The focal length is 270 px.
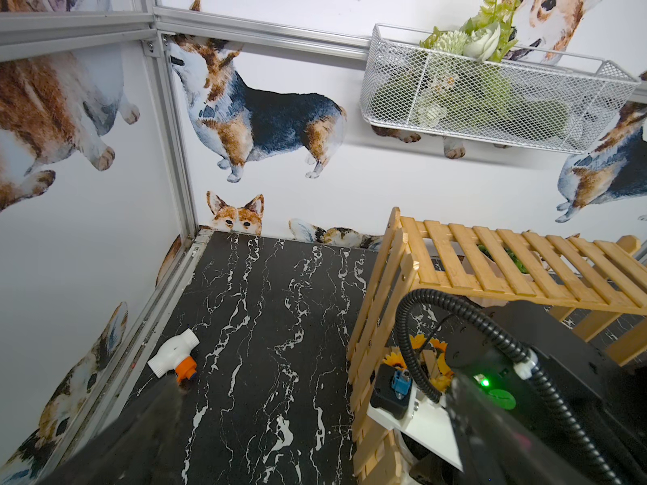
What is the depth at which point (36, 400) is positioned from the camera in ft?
1.086

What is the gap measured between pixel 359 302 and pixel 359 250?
0.164 m

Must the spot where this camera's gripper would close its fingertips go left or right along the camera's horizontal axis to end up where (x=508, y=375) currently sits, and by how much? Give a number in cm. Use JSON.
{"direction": "right", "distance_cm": 11.4}

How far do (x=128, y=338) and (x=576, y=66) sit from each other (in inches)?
37.34

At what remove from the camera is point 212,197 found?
26.01 inches

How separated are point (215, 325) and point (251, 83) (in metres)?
0.436

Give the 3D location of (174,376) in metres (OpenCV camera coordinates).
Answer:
(-0.231, 0.194, 0.417)

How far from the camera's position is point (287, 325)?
1.710ft

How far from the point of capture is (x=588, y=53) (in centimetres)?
49.8

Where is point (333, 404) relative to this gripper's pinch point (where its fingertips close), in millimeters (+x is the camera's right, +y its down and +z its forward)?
(18, 189, 334)

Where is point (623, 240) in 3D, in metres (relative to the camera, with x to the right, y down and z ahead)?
(0.364, -0.002, 0.341)

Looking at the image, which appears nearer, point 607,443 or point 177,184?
point 607,443

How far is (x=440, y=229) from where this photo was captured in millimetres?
321

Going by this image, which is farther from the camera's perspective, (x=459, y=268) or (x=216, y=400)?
(x=216, y=400)

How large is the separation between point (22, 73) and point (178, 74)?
0.905ft

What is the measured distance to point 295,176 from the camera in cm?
62.9

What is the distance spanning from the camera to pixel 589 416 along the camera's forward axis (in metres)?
0.155

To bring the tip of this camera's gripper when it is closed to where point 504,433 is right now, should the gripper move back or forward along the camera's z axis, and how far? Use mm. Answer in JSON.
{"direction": "back", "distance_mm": 22}

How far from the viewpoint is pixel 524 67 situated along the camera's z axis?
0.391m

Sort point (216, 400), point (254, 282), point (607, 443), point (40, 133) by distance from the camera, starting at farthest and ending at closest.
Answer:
1. point (254, 282)
2. point (216, 400)
3. point (40, 133)
4. point (607, 443)

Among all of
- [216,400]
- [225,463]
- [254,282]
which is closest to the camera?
[225,463]

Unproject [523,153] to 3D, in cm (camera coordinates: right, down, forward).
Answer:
(43.7, -18.3, 60.5)

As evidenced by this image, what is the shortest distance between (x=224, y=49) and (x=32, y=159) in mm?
342

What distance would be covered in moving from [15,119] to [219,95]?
0.323m

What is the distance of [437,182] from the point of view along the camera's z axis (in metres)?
0.641

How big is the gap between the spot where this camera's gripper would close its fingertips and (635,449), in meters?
0.185

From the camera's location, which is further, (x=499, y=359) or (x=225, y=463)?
(x=225, y=463)
